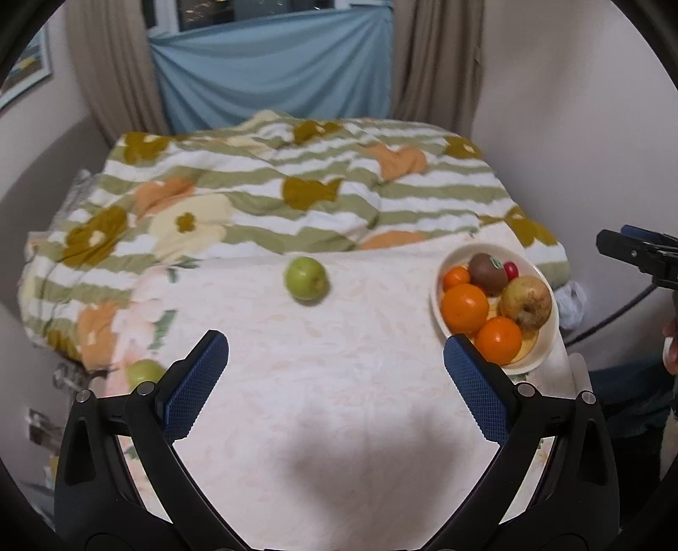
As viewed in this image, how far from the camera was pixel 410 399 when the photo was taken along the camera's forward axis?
0.806 ft

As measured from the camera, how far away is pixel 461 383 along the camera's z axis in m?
0.09

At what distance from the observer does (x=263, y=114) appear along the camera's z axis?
1107 millimetres

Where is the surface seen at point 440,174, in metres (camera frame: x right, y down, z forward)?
(0.357, -0.293, 0.819)

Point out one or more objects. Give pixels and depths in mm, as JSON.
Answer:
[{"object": "pale floral-patterned tablecloth", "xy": [339, 382], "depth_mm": 263}, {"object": "striped flowered quilt", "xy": [297, 191], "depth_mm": 710}]

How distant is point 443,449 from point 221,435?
0.24m

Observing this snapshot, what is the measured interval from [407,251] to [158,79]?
161.7cm

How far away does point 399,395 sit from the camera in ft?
0.82

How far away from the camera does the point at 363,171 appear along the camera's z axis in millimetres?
741

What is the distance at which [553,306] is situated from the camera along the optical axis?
269 millimetres

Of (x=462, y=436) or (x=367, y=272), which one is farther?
(x=367, y=272)

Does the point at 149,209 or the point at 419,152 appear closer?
the point at 149,209

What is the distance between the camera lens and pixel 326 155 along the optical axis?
0.90 meters

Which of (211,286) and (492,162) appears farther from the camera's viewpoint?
(492,162)

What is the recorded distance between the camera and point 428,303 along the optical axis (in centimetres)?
32.2

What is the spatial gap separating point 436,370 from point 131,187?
110.3 cm

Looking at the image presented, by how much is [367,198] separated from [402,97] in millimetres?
886

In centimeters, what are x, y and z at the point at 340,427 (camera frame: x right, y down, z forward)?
(0.3, 17.4, 23.0)
